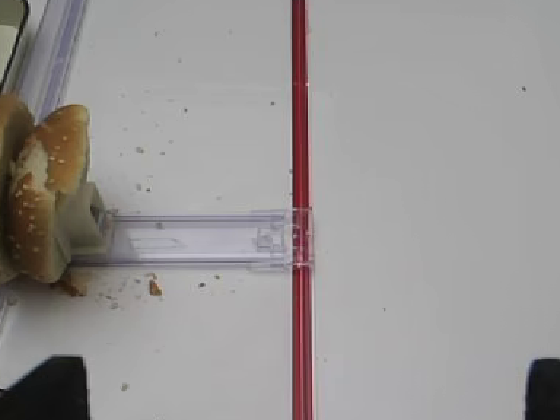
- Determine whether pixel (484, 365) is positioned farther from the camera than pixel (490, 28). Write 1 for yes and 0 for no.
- 0
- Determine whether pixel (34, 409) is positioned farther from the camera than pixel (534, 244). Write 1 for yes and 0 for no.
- 0
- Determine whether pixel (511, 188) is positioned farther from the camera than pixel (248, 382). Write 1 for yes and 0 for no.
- 1
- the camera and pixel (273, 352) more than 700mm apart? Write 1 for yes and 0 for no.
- 0
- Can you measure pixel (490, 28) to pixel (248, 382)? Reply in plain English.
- The direct distance between pixel (490, 28) and pixel (248, 382) works out to 325mm.
